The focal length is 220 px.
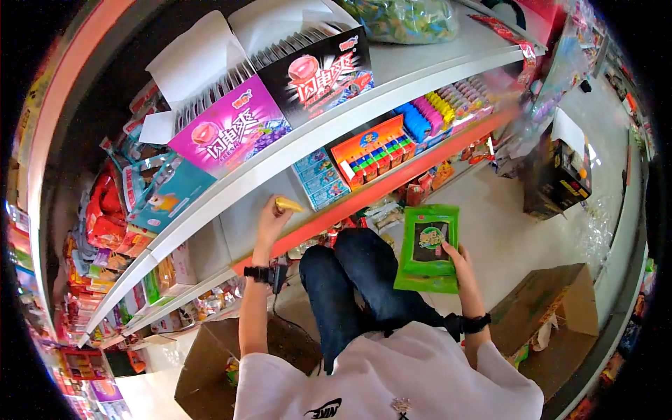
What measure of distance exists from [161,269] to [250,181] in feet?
2.013

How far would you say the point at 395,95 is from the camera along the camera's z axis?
288 mm

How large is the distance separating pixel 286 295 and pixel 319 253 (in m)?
0.476

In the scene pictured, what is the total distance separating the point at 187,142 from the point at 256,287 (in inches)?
12.82

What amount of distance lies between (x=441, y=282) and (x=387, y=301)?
0.160 m

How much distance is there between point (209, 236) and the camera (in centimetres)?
62.8

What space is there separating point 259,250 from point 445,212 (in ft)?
1.420

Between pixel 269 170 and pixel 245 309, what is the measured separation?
290mm

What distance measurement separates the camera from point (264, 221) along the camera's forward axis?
47.9 cm

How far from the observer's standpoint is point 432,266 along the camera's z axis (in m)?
0.405

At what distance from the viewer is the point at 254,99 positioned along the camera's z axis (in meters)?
0.215

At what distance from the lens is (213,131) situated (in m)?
0.222

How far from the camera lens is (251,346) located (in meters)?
0.353

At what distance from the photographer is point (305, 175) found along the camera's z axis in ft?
1.935

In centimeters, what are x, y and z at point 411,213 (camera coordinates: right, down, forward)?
(17.8, 0.8, 48.2)

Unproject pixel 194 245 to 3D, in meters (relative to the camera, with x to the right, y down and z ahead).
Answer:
(-0.486, 0.121, 0.621)

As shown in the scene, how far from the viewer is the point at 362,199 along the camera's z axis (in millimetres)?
593

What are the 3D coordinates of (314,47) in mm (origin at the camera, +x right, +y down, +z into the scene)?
(-23, -182, 188)
